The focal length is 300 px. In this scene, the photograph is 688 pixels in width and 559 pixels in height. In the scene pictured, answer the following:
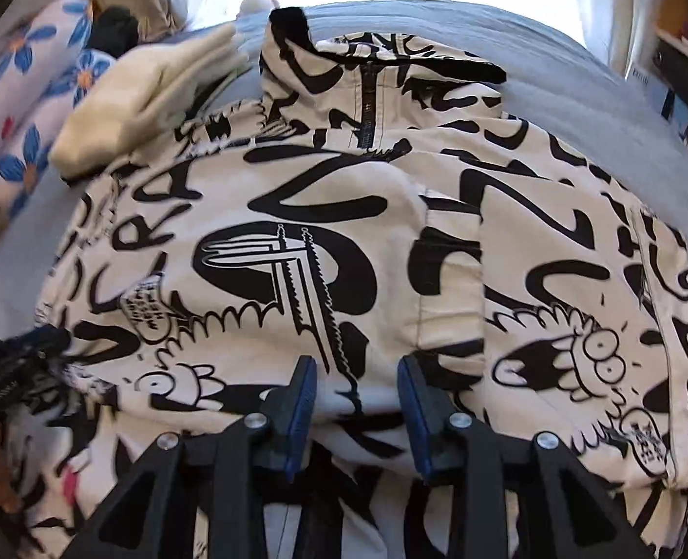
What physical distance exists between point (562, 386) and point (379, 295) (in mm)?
112

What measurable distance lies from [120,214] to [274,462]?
27.7 cm

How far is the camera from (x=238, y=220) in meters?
0.170

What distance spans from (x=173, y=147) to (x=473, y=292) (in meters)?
0.347

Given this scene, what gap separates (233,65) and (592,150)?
0.517m

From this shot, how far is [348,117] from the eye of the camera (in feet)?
0.851

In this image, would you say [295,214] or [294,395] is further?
[295,214]

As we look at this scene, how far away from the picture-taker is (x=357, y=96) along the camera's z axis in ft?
0.838

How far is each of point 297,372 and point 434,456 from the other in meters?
0.057

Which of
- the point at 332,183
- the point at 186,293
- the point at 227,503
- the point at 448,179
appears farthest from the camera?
the point at 448,179

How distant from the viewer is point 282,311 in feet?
0.442

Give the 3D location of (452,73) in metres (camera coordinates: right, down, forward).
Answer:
(0.121, -0.236, 0.264)

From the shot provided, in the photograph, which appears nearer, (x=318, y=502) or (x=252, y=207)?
(x=318, y=502)

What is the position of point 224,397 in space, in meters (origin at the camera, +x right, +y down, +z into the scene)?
(-0.056, 0.055, 0.123)

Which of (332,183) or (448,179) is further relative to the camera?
(448,179)

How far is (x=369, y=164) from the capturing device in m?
0.167

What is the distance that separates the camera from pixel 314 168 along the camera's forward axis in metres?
0.178

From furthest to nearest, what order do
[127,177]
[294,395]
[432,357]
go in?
1. [127,177]
2. [432,357]
3. [294,395]

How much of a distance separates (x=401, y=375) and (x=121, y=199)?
0.309m

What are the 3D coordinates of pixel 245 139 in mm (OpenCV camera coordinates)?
(-101, -142, 265)

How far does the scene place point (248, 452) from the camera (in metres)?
0.063

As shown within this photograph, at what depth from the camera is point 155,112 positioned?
0.835ft

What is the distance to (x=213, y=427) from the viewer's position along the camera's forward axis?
0.380 ft
